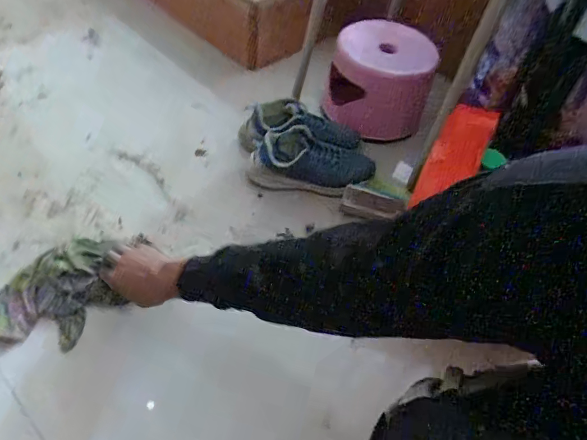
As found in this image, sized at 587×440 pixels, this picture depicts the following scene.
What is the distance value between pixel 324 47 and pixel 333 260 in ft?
2.441

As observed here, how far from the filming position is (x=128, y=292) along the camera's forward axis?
61.8cm

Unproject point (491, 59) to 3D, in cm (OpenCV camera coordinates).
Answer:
(38.2, -30.9, 81.1)

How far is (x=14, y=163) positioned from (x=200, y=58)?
0.567 m

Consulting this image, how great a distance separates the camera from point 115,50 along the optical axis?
1015 millimetres

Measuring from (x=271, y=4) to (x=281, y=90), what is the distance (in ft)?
0.808

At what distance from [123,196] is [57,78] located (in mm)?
390

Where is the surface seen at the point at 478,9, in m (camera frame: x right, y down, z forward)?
(0.285, -0.325, 0.648)

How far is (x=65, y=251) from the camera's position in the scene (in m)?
0.696

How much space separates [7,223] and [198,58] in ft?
2.240

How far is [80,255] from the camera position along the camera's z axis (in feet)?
2.283

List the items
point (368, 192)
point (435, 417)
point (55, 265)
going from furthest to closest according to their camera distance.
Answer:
point (368, 192), point (55, 265), point (435, 417)

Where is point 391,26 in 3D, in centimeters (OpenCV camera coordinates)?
(20.2, -39.8, 86.4)

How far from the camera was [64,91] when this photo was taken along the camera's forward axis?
949 millimetres

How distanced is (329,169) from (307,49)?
1.164 ft

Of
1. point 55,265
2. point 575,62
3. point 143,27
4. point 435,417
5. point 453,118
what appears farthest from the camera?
point 143,27

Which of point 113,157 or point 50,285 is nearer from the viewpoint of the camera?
point 50,285

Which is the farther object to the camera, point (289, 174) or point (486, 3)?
point (289, 174)

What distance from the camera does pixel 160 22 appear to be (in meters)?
1.158

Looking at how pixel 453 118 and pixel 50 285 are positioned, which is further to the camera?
pixel 50 285

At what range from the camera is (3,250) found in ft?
2.339

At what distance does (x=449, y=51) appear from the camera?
2.686ft

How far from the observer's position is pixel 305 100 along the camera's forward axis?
1322 mm
